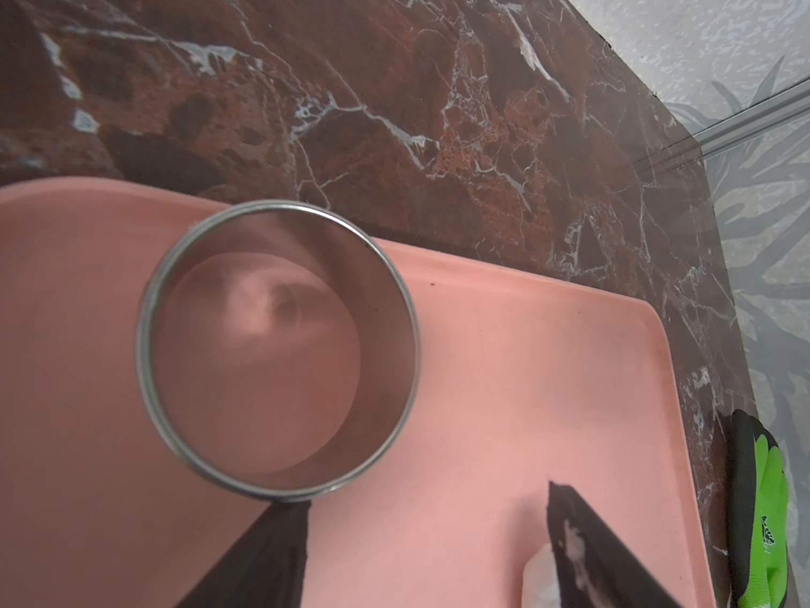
Operator: To get my fingers lined up with the pink tray at x=69, y=525, which way and how far do I move sideways? Tell me briefly.
Robot: 8.5 cm to the left or so.
